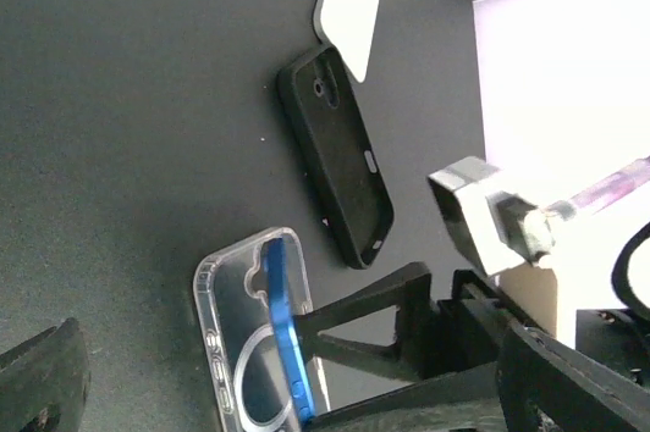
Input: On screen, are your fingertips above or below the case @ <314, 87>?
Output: The fingertips appear below the case @ <314, 87> in the image.
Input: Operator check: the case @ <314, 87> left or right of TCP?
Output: With respect to the fingers, the case @ <314, 87> is located on the right.
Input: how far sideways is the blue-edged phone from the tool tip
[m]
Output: The lateral offset of the blue-edged phone from the gripper fingertips is 0.005 m to the left.
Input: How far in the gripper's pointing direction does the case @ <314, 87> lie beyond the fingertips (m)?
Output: Along where the gripper points, the separation between its tips and the case @ <314, 87> is 0.242 m.
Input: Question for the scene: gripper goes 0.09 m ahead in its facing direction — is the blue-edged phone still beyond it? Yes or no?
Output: no
